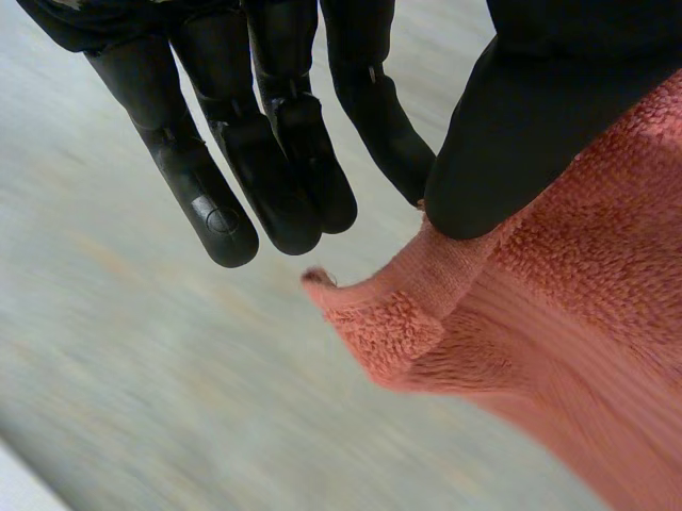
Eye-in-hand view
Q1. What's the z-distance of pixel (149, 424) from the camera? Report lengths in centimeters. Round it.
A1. 44 centimeters

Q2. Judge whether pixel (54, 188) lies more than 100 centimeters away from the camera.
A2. No

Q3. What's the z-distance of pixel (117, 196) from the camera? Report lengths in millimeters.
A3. 512 millimeters

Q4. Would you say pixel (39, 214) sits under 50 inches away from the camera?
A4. Yes

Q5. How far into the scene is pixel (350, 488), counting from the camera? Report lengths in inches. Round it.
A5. 16 inches

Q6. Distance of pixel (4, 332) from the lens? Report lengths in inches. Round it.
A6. 19 inches

